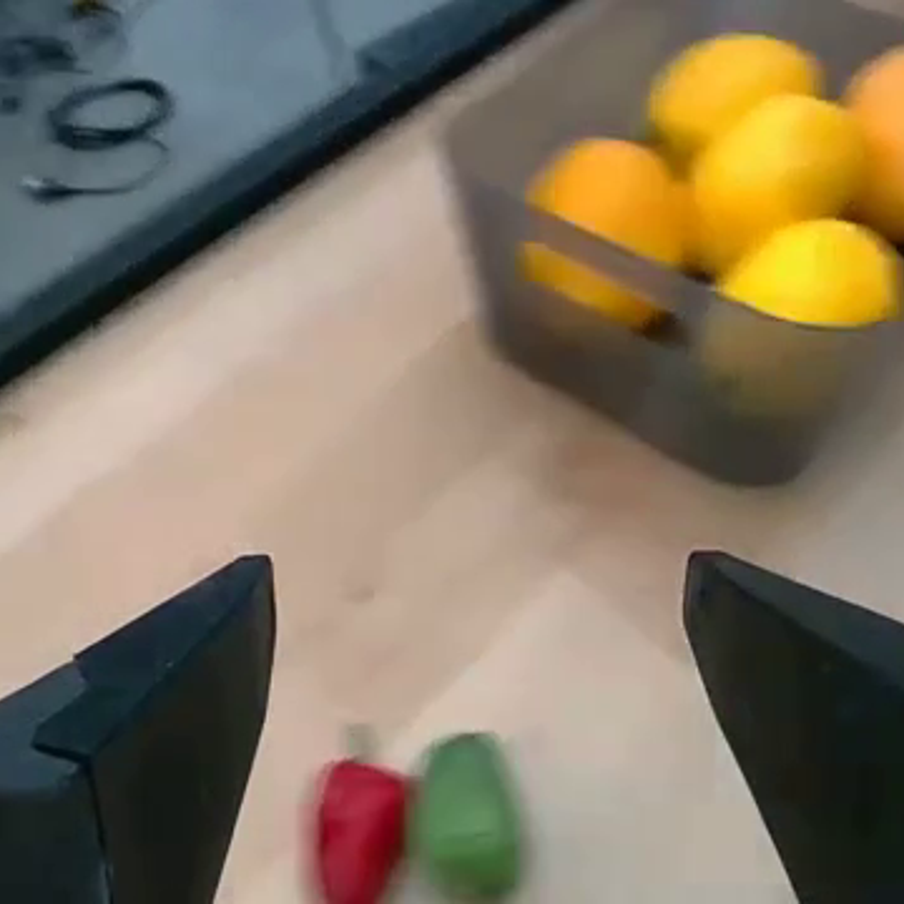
Prompt: tcp to the red pepper located at <357, 804> along the approach axis, how far
I need it in centimeters.
Response: 6 cm.

Prompt: Find the distance between the yellow lemon located at <731, 71> and the camera. I need it in centimeters.
Response: 29 cm.

Prompt: Determine the left-right offset of the yellow lemon located at <731, 71> from the fingertips. I need it in centimeters.
Response: Right by 11 cm.

Prompt: Give the horizontal offset in the image from the fingertips to the red pepper located at <357, 804>. I need it in centimeters.
Response: Left by 2 cm.

Prompt: wrist camera: gripper needs up or down to point at the yellow lemon located at <731, 71>?
Response: Up.

